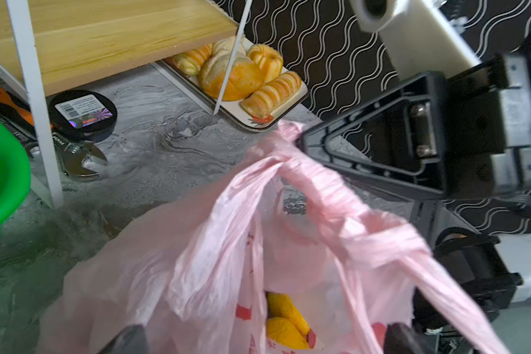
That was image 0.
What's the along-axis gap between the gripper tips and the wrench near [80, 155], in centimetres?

29.1

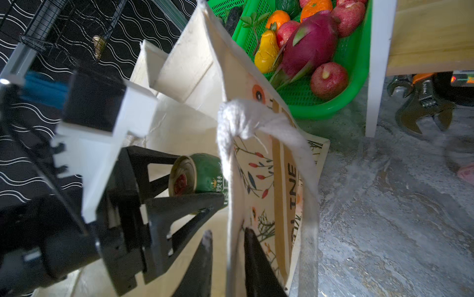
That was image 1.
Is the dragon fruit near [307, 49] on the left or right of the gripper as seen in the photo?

right

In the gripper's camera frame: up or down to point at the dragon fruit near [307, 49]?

up

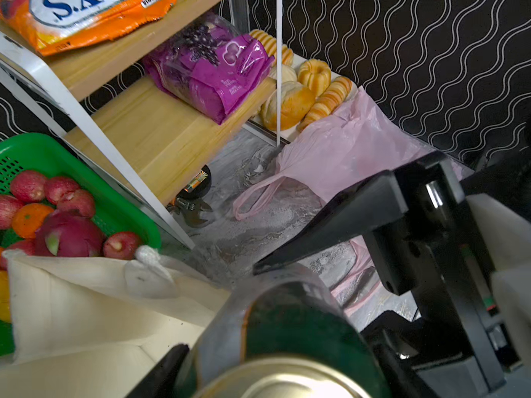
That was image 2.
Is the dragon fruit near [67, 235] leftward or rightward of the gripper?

left

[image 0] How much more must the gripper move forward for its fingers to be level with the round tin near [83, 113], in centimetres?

34.3

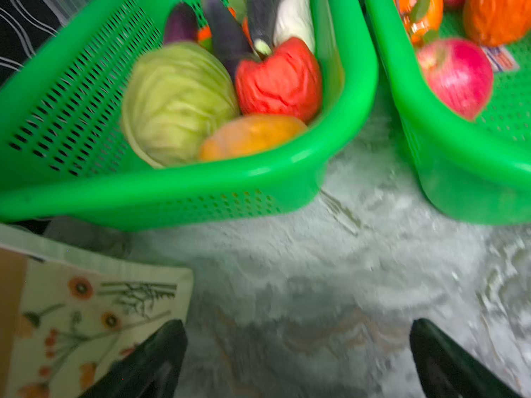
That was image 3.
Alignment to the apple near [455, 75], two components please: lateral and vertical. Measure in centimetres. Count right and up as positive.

[10.8, 8.5]

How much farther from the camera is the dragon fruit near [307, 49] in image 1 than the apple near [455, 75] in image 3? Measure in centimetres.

14.2

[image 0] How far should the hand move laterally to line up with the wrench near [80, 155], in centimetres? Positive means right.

-23.5

